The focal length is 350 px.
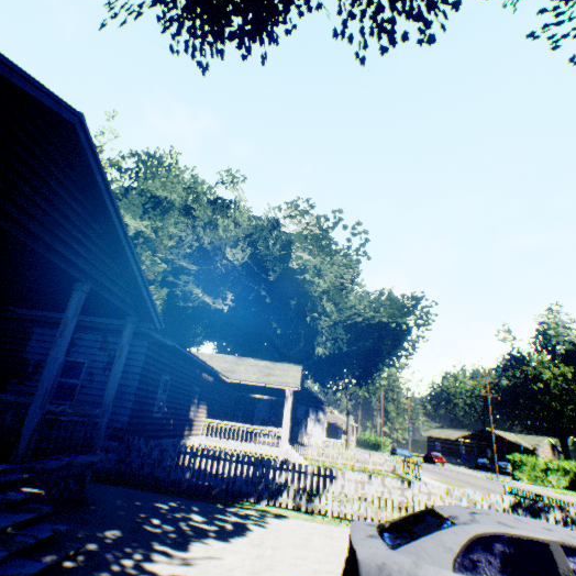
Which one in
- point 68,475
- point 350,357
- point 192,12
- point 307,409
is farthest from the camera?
point 307,409

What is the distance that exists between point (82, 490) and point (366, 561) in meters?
6.98

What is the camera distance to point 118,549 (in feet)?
20.0

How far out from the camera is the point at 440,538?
14.0 feet

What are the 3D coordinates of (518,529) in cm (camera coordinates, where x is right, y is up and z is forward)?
(255, -268, 428)

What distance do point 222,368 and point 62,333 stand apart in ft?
56.8

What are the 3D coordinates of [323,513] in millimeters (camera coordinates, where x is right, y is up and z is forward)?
(1048, -6893, 11300)

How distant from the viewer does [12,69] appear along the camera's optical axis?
4292mm

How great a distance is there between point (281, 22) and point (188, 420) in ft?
61.1

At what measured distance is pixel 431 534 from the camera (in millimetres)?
4325

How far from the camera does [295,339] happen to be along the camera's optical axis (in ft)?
113

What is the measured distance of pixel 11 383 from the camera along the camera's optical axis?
1239 centimetres

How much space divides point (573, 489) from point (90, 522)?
176ft

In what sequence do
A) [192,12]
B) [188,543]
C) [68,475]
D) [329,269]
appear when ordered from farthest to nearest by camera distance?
[329,269], [192,12], [68,475], [188,543]

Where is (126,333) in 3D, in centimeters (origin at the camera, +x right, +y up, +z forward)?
(-440, -122, 936)

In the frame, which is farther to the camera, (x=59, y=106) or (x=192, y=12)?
(x=192, y=12)

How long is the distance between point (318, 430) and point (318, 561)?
111ft

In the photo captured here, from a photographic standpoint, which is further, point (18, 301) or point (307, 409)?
point (307, 409)

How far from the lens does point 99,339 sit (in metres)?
12.9

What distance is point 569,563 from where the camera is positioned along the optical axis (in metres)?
4.04

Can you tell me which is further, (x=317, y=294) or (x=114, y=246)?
(x=317, y=294)

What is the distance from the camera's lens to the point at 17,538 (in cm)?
486

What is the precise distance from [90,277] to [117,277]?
3.44 ft
